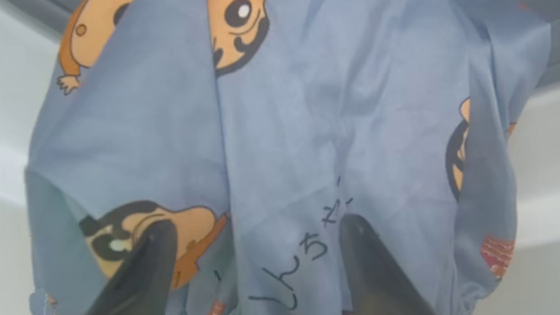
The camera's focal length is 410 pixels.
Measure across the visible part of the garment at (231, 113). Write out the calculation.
True span ≈ 14.8 cm
Edges: (51, 82), (509, 163)
Apparent span = √((509 − 51)² + (163 − 82)²) = 465 px
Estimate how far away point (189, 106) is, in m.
0.10
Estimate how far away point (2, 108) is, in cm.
15.3
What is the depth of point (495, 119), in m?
0.13
